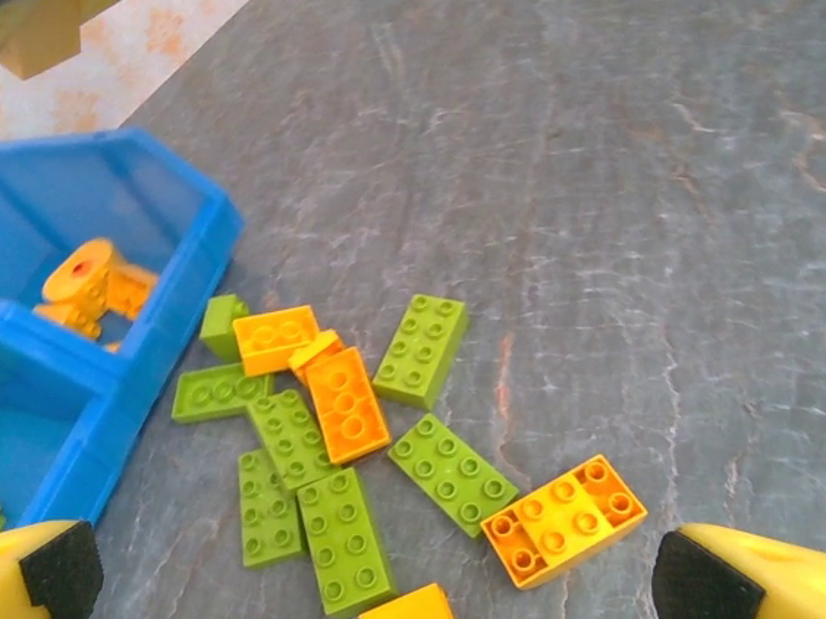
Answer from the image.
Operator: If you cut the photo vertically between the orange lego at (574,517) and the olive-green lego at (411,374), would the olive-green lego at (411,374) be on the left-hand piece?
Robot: yes
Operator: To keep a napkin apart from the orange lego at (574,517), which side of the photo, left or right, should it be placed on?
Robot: left
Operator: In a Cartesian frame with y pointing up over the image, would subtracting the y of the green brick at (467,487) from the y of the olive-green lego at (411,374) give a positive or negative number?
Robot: positive
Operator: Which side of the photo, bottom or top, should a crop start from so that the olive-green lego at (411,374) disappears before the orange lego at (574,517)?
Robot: top
